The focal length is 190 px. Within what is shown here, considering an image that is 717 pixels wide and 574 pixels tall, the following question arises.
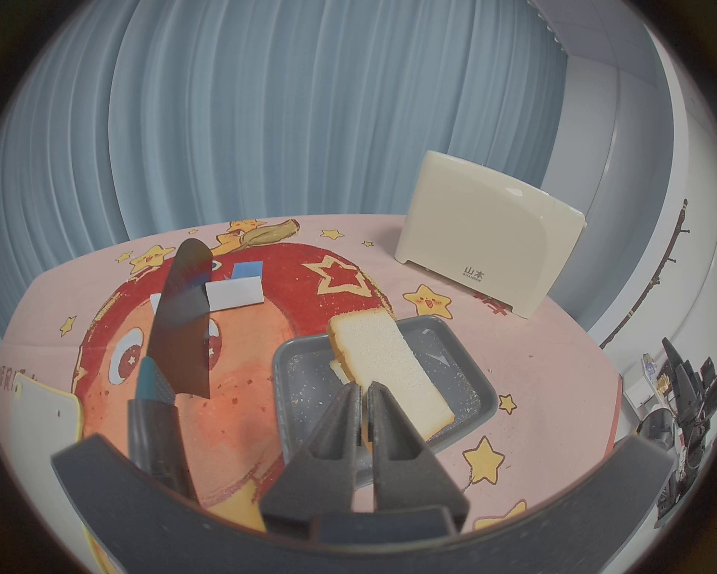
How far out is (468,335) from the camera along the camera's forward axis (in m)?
0.190

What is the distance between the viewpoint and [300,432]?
9.8 cm

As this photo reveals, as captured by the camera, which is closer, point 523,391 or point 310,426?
point 310,426

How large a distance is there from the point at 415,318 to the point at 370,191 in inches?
36.93

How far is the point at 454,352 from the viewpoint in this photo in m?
0.161

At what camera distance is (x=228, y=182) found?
2.093 ft

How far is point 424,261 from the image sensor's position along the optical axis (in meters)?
0.264

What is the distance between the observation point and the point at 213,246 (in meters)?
0.257

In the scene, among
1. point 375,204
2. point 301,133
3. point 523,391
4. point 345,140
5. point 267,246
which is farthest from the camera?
point 375,204

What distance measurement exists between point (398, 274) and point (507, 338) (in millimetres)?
161

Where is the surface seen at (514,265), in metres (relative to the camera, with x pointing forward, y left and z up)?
(0.202, -0.193, 0.027)

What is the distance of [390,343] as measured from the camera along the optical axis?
0.102 meters

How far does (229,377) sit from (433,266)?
262mm

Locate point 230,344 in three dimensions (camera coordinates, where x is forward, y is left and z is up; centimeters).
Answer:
(14.3, 10.9, -4.8)

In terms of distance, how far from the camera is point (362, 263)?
0.891ft

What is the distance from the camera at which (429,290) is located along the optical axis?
0.803ft

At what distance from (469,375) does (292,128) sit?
91.0 cm

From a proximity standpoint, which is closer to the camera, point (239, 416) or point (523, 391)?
point (239, 416)

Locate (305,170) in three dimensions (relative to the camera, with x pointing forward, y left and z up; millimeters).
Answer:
(736, 229, 495)

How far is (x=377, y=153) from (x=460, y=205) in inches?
33.09

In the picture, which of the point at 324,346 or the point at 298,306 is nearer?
the point at 324,346

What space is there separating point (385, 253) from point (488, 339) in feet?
0.622

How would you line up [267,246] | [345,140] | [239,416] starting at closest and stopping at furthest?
[239,416], [267,246], [345,140]
